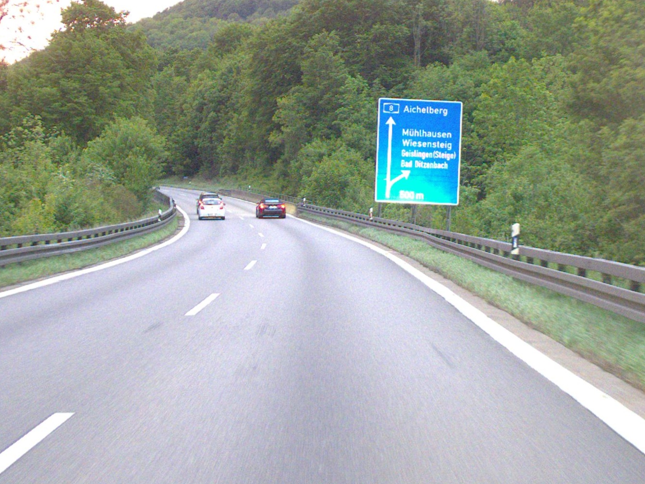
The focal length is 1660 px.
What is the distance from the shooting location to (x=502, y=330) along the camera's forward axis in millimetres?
21197

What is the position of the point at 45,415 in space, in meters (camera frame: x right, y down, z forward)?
(-2.11, 1.32, 12.68)

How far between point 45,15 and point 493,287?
28905 mm

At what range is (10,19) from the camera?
49.7m

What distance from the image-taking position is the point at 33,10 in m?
54.5

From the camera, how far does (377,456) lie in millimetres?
10505

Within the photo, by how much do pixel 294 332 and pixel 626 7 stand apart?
2482 centimetres

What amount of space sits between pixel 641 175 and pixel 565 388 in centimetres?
3230

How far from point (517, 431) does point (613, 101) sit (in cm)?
3757

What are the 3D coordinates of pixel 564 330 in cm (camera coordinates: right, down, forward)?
(296, 107, 2019)

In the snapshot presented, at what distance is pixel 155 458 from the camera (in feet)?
34.3

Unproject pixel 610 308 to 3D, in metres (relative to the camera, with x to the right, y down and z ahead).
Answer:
(3.49, 0.80, 20.01)

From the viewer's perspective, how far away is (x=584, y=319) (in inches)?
781

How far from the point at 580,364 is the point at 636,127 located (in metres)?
30.9

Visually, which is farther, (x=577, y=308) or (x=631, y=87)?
(x=631, y=87)

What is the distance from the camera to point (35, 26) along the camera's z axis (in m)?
52.7

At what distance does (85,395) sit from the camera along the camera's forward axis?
14.2m

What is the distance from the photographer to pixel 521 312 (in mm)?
24539

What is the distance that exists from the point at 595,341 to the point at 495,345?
4.43 feet
